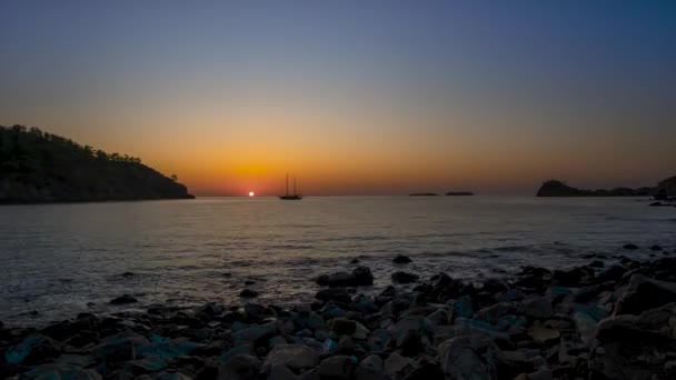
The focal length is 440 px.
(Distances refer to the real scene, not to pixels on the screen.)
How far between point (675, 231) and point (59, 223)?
64757 mm

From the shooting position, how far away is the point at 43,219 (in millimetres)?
61344

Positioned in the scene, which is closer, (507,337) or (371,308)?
(507,337)

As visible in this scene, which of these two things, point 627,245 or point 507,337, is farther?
point 627,245

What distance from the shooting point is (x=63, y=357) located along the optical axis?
7477 mm

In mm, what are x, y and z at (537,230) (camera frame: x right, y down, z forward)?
(18950, 3853, 41938)

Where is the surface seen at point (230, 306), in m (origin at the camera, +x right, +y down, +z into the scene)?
(-3.15, 3.41, 12.98)

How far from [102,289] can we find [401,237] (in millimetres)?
24450

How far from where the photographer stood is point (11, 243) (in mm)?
30859

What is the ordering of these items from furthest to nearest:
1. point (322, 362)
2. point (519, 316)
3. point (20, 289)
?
point (20, 289)
point (519, 316)
point (322, 362)

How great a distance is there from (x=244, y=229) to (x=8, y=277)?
95.6ft

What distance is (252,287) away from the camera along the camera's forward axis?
1597 cm

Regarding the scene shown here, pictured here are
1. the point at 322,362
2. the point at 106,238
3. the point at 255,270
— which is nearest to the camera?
the point at 322,362

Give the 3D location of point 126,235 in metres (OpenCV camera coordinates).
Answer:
(-18.55, 3.94, 38.69)

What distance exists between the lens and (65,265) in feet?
69.4

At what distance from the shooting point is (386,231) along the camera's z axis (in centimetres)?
4188

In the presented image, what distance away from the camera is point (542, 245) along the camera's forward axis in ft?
96.7

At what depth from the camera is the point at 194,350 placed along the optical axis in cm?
772

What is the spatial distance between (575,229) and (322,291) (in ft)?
123

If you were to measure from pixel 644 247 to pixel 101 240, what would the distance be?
38025mm

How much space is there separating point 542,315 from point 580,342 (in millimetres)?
2404

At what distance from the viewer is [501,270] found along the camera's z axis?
19.4m

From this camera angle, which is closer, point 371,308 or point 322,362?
point 322,362
